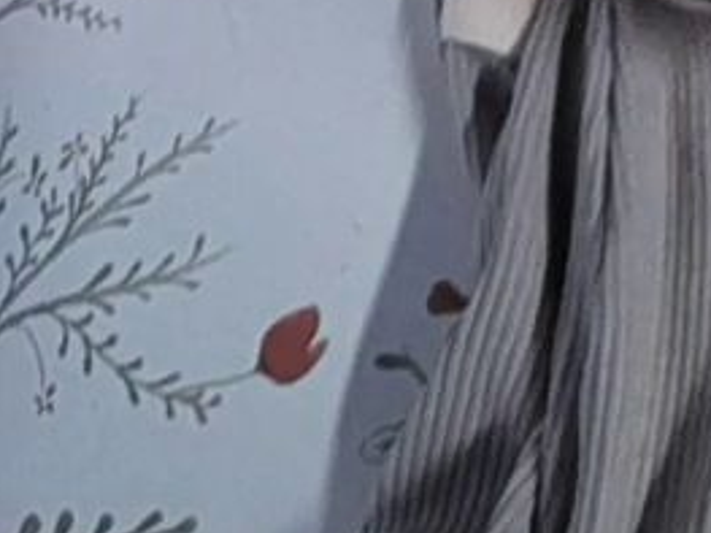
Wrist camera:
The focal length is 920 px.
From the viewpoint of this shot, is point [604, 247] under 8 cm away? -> No.
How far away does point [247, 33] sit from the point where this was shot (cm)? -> Around 14.2 cm.
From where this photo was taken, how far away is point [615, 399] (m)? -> Point [615, 399] sits about 0.102 m away.
